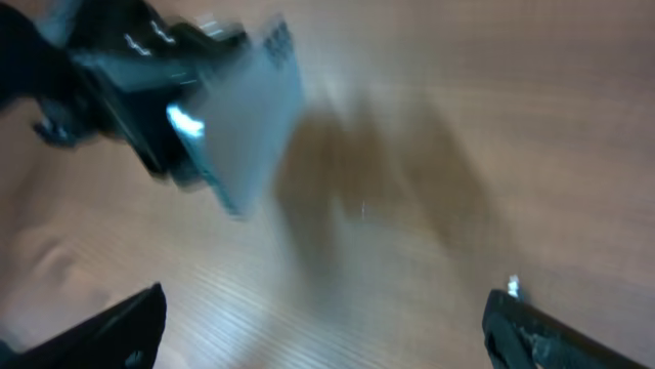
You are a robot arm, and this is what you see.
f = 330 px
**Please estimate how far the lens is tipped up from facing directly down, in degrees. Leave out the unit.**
26

